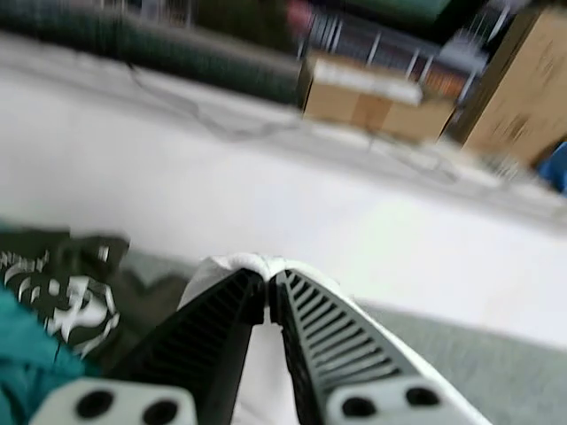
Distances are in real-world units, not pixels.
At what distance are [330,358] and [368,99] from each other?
45.8 centimetres

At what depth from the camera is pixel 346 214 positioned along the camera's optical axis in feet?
1.913

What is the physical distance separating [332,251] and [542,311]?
0.361 meters

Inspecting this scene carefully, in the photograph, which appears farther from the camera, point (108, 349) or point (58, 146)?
point (58, 146)

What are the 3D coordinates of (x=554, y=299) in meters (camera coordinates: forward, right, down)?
(0.638, 0.432, 0.138)

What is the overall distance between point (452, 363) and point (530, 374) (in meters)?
0.135

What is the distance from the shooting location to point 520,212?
1.846 feet

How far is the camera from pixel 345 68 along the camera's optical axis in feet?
1.789

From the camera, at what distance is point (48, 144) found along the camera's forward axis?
0.543 meters

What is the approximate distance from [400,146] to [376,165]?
3.9 centimetres

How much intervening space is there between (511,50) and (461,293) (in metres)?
0.362

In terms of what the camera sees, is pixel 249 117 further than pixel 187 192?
No

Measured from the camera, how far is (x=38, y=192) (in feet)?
1.909

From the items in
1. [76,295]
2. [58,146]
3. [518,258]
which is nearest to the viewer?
[76,295]

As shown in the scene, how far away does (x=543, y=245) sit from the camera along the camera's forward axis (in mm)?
589

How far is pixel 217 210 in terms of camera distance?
0.592m

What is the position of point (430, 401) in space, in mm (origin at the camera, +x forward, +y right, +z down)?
(73, 27, 34)

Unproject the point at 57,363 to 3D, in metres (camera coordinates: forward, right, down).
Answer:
(0.412, -0.232, 0.155)

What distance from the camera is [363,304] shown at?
63.2cm

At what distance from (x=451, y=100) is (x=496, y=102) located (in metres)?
0.061

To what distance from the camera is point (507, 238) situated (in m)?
0.587

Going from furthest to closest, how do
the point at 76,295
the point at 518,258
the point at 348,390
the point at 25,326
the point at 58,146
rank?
the point at 518,258, the point at 58,146, the point at 76,295, the point at 25,326, the point at 348,390

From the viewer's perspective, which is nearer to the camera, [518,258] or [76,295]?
[76,295]
